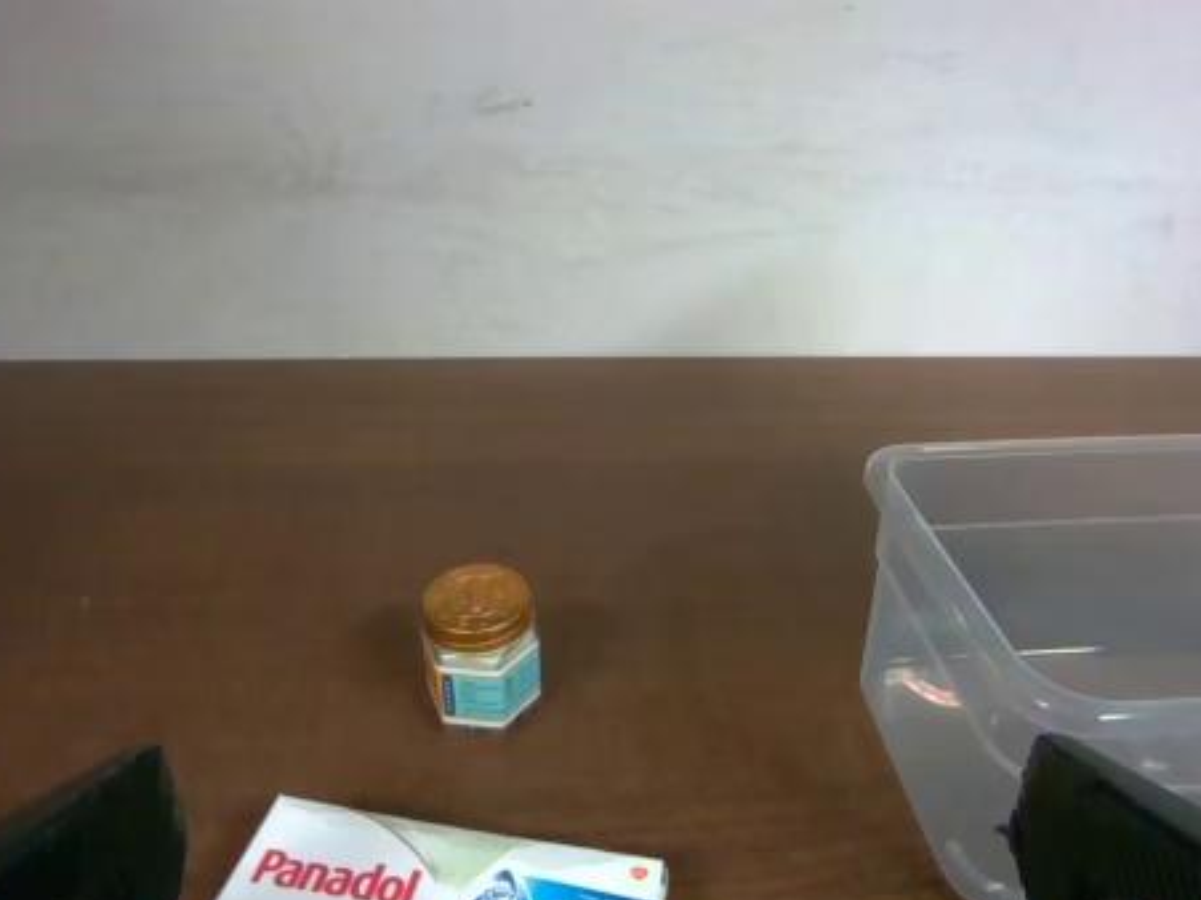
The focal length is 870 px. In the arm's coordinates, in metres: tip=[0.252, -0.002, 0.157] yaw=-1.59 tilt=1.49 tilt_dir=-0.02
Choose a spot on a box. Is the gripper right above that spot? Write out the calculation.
Box: pixel (430, 893)
Going straight down, the gripper lands: below the picture
Offset right in the picture ≈ -0.046 m
Offset up in the picture ≈ 0.081 m
Picture right, in the arm's axes = (cos(yaw), sin(yaw)) = (cos(-1.59), sin(-1.59)) = (-0.019, -1.000)
Picture up, in the arm's axes = (-sin(yaw), cos(yaw)) = (1.000, -0.019)
Move = offset right × picture right + offset up × picture up = -0.046 × (-0.019, -1.000) + 0.081 × (1.000, -0.019) = (0.082, 0.044) m
New position = tip + move = (0.252, -0.002) + (0.082, 0.044) = (0.334, 0.042) m
Length of the move = √(0.082² + 0.044²) = 0.093 m
Lined up (within 0.02 m)? 0.093 ≥ 0.02, so no
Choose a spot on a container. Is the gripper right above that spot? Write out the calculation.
Container: pixel (1162, 480)
Going straight down, the gripper lands: below the picture
Offset right in the picture ≈ 0.212 m
Offset up in the picture ≈ 0.218 m
Picture right, in the arm's axes = (cos(yaw), sin(yaw)) = (cos(-1.59), sin(-1.59)) = (-0.019, -1.000)
Picture up, in the arm's axes = (-sin(yaw), cos(yaw)) = (1.000, -0.019)
Move = offset right × picture right + offset up × picture up = 0.212 × (-0.019, -1.000) + 0.218 × (1.000, -0.019) = (0.214, -0.216) m
New position = tip + move = (0.252, -0.002) + (0.214, -0.216) = (0.466, -0.218) m
Length of the move = √(0.214² + (-0.216)²) = 0.304 m
Lined up (within 0.02 m)? 0.304 ≥ 0.02, so no
